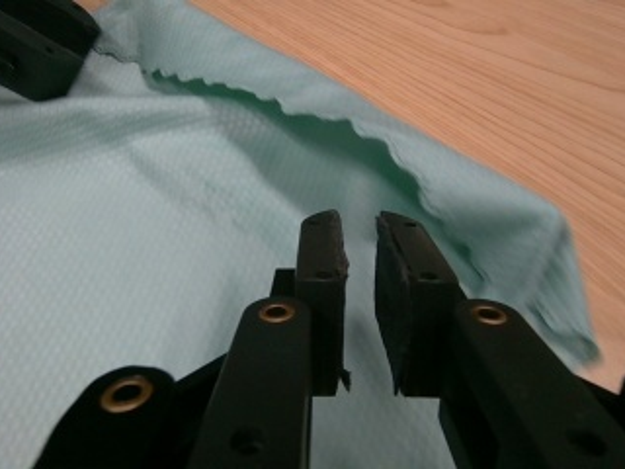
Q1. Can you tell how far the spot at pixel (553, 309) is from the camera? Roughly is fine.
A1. 10cm

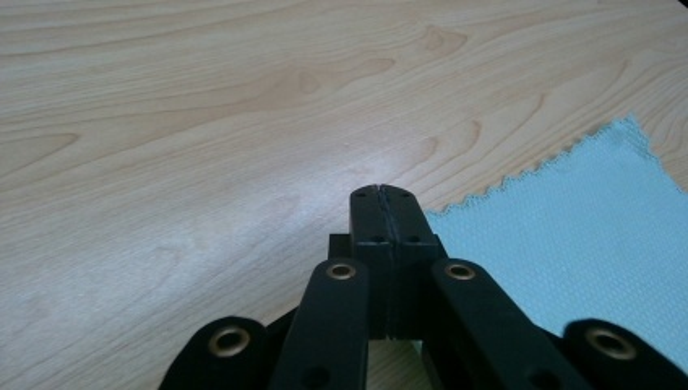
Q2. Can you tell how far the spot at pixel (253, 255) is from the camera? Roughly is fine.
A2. 14cm

